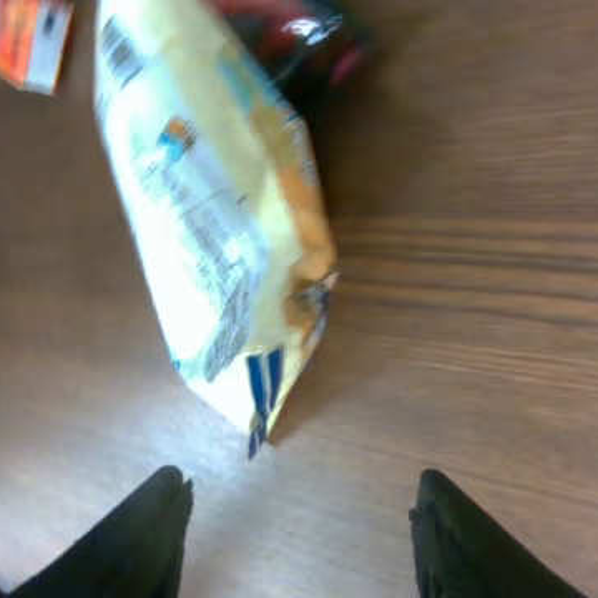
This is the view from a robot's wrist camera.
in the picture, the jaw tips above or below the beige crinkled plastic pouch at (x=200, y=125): below
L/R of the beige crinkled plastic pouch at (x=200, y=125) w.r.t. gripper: left
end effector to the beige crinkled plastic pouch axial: 13.9 cm
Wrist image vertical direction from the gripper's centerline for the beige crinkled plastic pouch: up
